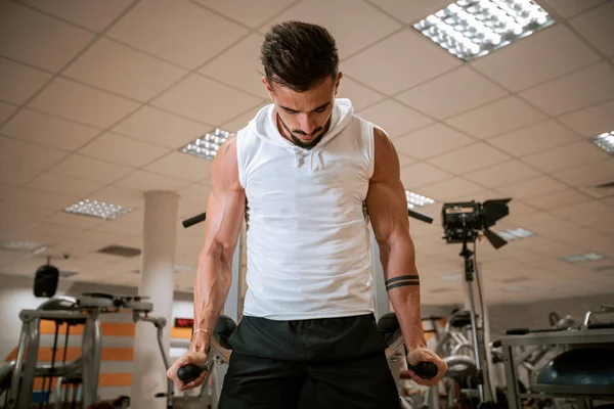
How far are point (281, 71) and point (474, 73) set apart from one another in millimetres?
2991

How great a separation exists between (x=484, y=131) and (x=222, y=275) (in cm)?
396

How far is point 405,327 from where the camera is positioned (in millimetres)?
1304

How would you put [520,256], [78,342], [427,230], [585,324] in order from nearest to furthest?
1. [585,324]
2. [427,230]
3. [520,256]
4. [78,342]

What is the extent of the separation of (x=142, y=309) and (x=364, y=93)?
2845mm

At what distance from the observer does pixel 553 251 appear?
921cm

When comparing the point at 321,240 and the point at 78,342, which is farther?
the point at 78,342

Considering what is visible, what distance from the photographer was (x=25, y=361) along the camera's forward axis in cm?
442

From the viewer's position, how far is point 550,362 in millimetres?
2590

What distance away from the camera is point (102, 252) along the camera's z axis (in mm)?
9195

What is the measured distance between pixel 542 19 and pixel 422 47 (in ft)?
2.52

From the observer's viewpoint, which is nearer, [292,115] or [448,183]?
[292,115]

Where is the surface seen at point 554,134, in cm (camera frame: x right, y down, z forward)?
(237, -67, 478)

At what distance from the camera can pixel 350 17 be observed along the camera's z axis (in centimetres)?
312

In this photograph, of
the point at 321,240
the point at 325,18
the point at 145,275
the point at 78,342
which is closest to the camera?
the point at 321,240

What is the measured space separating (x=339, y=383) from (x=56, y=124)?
4163 mm

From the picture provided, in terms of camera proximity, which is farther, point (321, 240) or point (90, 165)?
point (90, 165)

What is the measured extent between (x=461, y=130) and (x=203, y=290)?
389 cm

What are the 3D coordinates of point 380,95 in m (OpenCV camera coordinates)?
(0.60, -0.89, 4.07)

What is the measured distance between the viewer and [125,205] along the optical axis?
6664 mm

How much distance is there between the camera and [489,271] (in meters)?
11.2

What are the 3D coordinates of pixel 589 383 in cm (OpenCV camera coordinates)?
(128, 81, 225)

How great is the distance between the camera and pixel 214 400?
231cm
